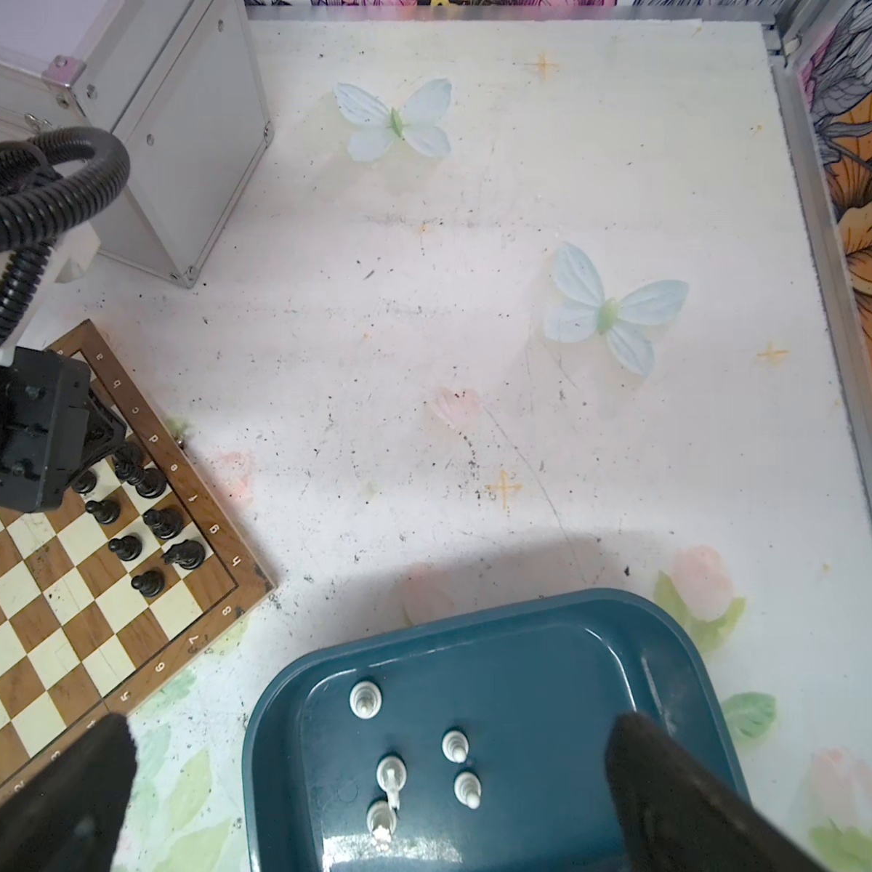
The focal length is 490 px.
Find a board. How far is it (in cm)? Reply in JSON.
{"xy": [72, 646], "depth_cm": 31.1}
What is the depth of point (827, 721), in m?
0.31
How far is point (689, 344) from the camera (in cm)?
37.3
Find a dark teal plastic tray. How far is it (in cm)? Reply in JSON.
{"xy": [532, 673], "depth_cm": 31.3}
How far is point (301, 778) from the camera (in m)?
0.30
